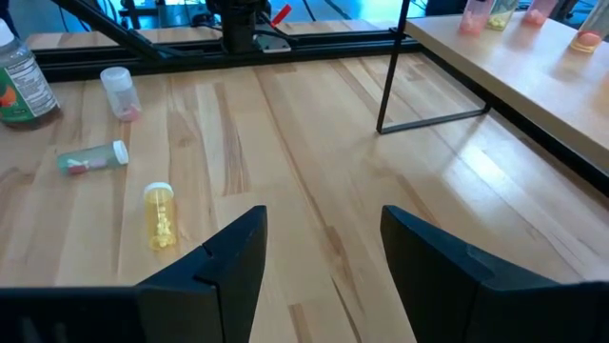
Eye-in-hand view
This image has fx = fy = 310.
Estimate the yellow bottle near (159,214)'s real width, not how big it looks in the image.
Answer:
0.026 m
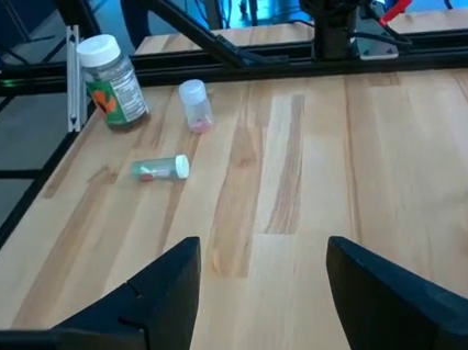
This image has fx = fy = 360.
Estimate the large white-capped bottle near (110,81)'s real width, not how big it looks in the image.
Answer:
0.063 m
